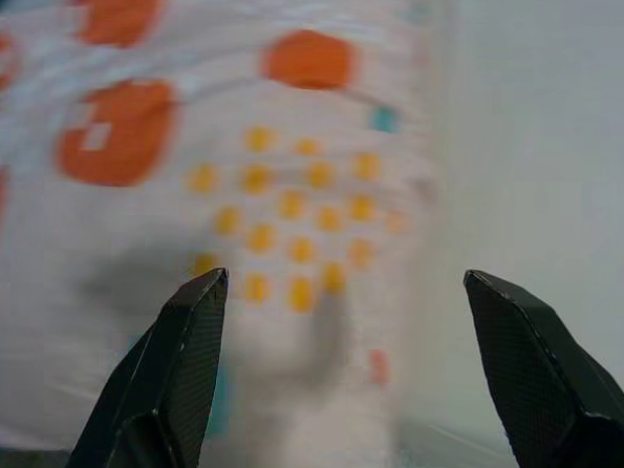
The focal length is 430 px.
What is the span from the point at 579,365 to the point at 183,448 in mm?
70

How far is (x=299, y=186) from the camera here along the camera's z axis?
0.726 feet

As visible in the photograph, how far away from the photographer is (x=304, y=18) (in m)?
0.26

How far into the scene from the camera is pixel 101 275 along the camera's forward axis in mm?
209

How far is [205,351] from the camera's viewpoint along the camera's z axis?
92 mm

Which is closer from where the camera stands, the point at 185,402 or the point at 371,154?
the point at 185,402

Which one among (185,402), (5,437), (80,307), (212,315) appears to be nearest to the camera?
(185,402)

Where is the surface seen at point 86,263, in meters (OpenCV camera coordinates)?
(-0.111, 0.015, 0.211)

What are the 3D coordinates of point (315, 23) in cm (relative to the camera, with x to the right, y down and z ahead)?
(0.2, -13.1, 26.3)

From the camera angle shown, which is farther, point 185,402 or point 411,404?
point 411,404

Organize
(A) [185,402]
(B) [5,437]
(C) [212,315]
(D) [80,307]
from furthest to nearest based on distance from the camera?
(B) [5,437] → (D) [80,307] → (C) [212,315] → (A) [185,402]

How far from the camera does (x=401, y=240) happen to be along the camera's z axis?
242 millimetres

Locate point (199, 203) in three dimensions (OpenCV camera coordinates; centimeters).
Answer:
(-5.6, -1.5, 21.3)

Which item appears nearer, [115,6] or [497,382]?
[497,382]

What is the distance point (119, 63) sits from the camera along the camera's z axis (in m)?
0.25

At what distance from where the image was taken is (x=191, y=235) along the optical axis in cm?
20.9

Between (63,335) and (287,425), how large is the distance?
0.12 meters

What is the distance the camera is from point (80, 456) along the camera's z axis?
6.1 centimetres

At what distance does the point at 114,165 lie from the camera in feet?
0.73

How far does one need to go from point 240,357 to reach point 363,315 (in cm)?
6.6

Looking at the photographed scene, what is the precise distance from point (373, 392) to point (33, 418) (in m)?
0.18

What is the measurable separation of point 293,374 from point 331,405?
0.03 m

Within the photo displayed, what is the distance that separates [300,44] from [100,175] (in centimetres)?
13.5
